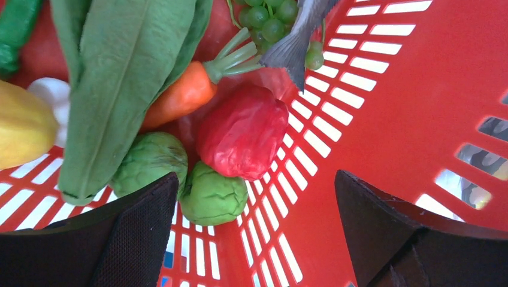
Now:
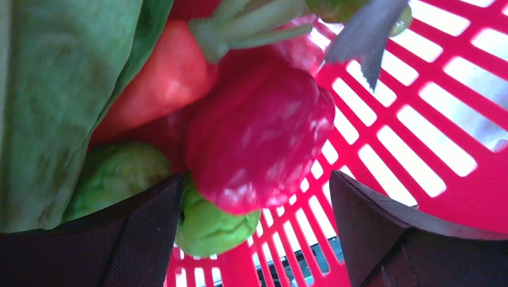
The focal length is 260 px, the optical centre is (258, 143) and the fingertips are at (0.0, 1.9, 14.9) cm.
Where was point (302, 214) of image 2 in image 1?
[276, 191]
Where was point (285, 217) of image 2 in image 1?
[264, 194]
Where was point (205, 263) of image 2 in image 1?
[204, 235]
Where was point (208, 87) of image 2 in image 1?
[210, 96]
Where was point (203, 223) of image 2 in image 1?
[204, 186]
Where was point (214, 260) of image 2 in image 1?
[211, 236]
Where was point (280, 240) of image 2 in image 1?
[262, 218]
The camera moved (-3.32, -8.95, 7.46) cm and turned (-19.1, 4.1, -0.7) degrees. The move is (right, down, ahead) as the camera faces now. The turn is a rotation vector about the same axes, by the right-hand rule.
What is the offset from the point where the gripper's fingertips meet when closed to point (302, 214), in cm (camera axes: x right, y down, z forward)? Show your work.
Same point in image 1: (276, 191)
Lens distortion: small
With the camera's turn undone = (276, 191) rotated by (19.1, -4.1, 0.7) degrees = (257, 104)
Parallax in y = 104 - 214 = -110 px
Pixels from centre = 104 - 143 = -39 px
Depth = (focal length * move down - pixels from centre * move ahead) / parallax = (260 * (-8.95) - (-39) * 7.46) / (-110) = (-2327 - (-290.94)) / (-110) = -2036.06 / (-110) = 18.5 cm
Right of the camera = (x - centre x) * depth / focal length = (302 - 258) * 18.5 / 260 = 3.1 cm
Down from the camera = (y - centre y) * depth / focal length = (214 - 143) * 18.5 / 260 = 5.1 cm
From the fingertips = (right, down, depth) - fingertips = (3.1, 5.1, 18.5) - (0.0, 1.9, 14.9) = (3.1, 3.2, 3.6) cm
Between the fingers? no
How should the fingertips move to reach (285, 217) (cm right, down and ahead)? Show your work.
Same point in image 1: (264, 194)
Lens distortion: small
With the camera's turn undone = (264, 194) rotated by (19.1, -4.1, 0.7) degrees = (245, 106)
Parallax in y = 106 - 217 = -111 px
Pixels from centre = 106 - 143 = -37 px
Depth = (focal length * move down - pixels from centre * move ahead) / parallax = (260 * (-8.95) - (-37) * 7.46) / (-111) = (-2327 - (-276.02)) / (-111) = -2050.98 / (-111) = 18.5 cm
Right of the camera = (x - centre x) * depth / focal length = (285 - 258) * 18.5 / 260 = 1.9 cm
Down from the camera = (y - centre y) * depth / focal length = (217 - 143) * 18.5 / 260 = 5.3 cm
From the fingertips = (right, down, depth) - fingertips = (1.9, 5.3, 18.5) - (0.0, 1.9, 14.9) = (1.9, 3.4, 3.6) cm
Between the fingers? no
